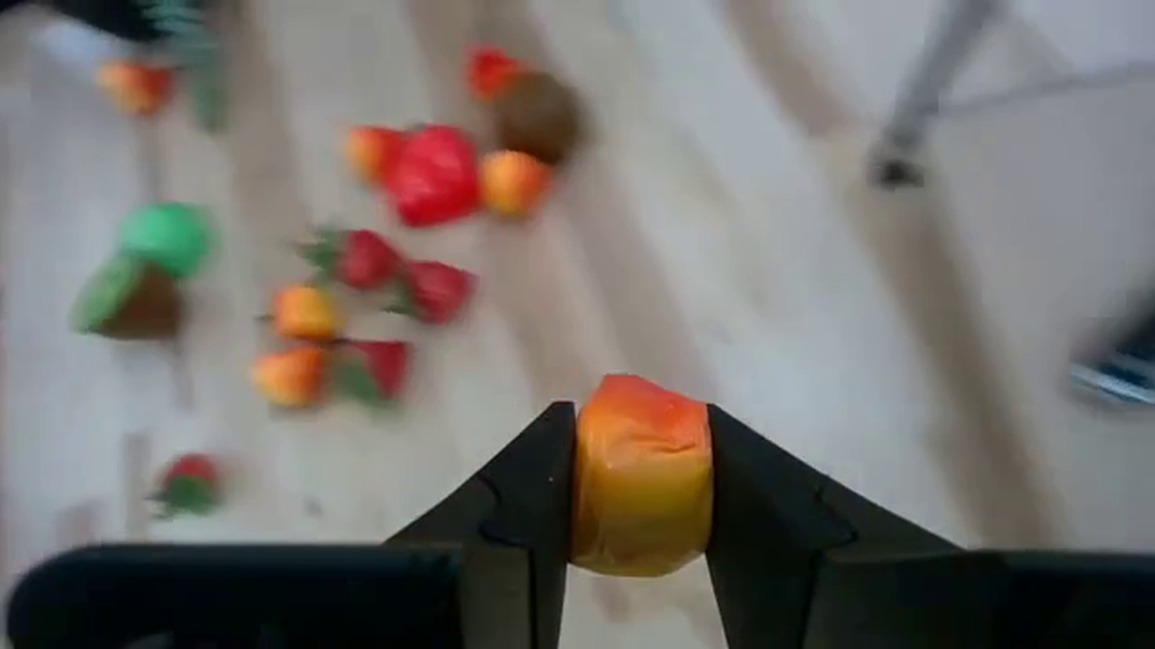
Suppose the camera faces due south. Is the brown fruit at pixel column 535, row 107 on the east or west side of the red strawberry at pixel column 190, row 478?
A) west
B) east
A)
To push the red strawberry at pixel column 190, row 478 closer to the brown fruit at pixel column 535, row 107, which way in the camera image should the gripper shove it, left or right?
A) right
B) left
A)
